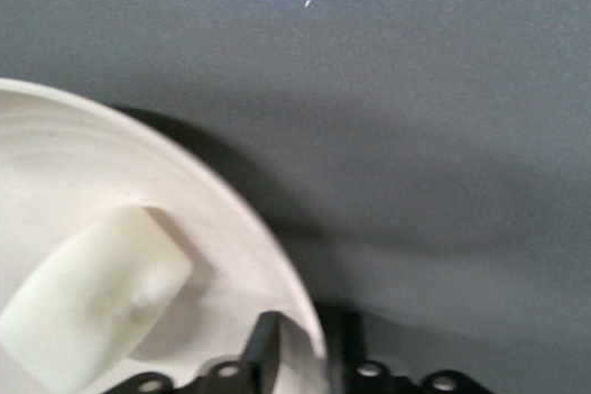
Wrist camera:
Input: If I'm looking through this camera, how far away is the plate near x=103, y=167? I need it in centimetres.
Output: 14.4 cm
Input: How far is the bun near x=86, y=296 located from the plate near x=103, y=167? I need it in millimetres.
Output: 42 mm
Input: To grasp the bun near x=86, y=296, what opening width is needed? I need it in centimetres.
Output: 4.0 cm
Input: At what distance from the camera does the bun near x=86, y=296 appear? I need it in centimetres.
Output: 13.6 cm
